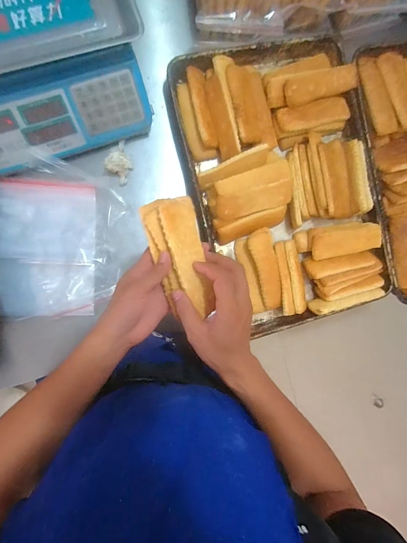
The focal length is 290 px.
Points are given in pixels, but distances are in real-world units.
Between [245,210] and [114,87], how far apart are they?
33.6cm

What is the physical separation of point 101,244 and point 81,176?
143 mm

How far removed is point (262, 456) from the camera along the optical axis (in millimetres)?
313

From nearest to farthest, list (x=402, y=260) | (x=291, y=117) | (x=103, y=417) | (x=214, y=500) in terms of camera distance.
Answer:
(x=214, y=500) → (x=103, y=417) → (x=291, y=117) → (x=402, y=260)

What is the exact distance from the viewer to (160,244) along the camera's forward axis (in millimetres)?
385

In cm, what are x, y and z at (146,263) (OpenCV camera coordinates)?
(-7.7, -1.0, 39.7)

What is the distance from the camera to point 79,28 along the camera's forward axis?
48.7cm

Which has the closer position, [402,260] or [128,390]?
[128,390]

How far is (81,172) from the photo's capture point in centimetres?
59.3

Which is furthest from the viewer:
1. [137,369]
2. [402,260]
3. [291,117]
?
[402,260]

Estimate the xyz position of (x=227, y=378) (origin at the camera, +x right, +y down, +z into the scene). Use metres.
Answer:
(0.031, 0.136, 0.371)

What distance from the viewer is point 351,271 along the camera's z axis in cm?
64.5

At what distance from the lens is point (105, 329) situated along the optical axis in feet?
1.213

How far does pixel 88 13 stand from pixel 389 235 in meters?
0.764

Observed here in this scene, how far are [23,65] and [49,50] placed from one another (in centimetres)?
4.7

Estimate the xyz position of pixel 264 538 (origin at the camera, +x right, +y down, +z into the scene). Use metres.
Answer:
(0.047, 0.204, 0.223)

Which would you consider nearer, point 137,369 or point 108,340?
point 108,340

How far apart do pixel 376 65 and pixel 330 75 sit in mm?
127

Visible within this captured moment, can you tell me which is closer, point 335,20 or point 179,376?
point 179,376

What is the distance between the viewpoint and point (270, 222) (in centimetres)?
64.5

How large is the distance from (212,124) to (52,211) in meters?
0.374

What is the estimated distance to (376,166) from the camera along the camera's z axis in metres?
0.673

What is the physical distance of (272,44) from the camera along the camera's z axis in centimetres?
62.8
